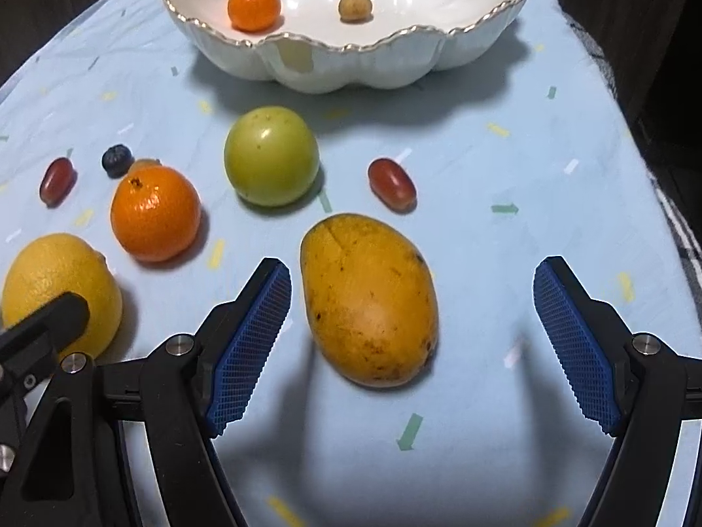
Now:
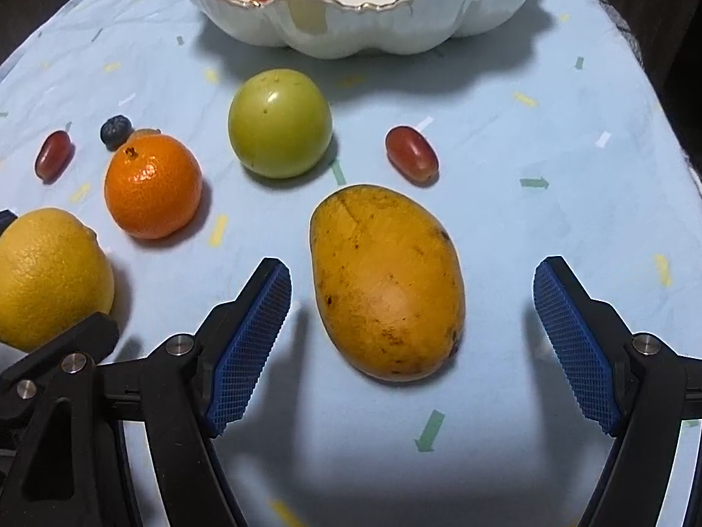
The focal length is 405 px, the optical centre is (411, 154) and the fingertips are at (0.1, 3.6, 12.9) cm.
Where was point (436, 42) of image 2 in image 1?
[415, 78]
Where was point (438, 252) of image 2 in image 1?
[413, 273]
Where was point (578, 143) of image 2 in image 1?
[548, 171]
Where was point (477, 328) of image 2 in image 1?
[450, 340]
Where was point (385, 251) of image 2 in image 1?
[366, 273]
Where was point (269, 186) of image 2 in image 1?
[262, 214]
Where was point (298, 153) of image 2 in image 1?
[288, 184]
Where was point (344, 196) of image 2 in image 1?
[330, 223]
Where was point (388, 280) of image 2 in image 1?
[369, 298]
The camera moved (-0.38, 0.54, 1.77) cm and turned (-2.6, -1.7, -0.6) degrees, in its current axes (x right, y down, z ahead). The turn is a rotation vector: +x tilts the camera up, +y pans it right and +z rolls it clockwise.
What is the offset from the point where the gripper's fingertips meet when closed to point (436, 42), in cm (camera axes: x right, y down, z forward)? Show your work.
Match in image 1: (415, 78)
Lens distortion: too large to triangulate
Depth by eye ~ 21.1 cm
Right of the camera ~ 1.3 cm
Down from the camera ~ -6.0 cm
Offset = (right, down, depth) - fingertips = (1.3, -6.0, 21.1) - (0.1, 3.6, 12.9) = (1.2, -9.6, 8.2) cm
Is that point where the fingertips would close? no
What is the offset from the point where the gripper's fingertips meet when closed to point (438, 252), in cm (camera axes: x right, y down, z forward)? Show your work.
Match in image 1: (413, 273)
Lens distortion: small
With the camera's turn undone = (413, 273) rotated by (2.6, 1.7, 0.6) degrees = (424, 253)
Parallax in x = 424 - 438 = -14 px
Pixels from centre = 424 - 411 = 13 px
Depth = (focal length * move right - pixels from centre * move ahead) / parallax = (405 * (-0.38) - 13 * 1.77) / (-14) = (-153.9 - 23.01) / (-14) = -176.91 / (-14) = 12.6 cm
Right of the camera = (x - centre x) * depth / focal length = (438 - 411) * 12.6 / 405 = 0.8 cm
Down from the camera = (y - centre y) * depth / focal length = (252 - 154) * 12.6 / 405 = 3.0 cm
Offset = (right, down, depth) - fingertips = (0.8, 3.0, 12.6) - (0.1, 3.6, 12.9) = (0.7, -0.6, -0.3) cm
Is that point where the fingertips would close? yes
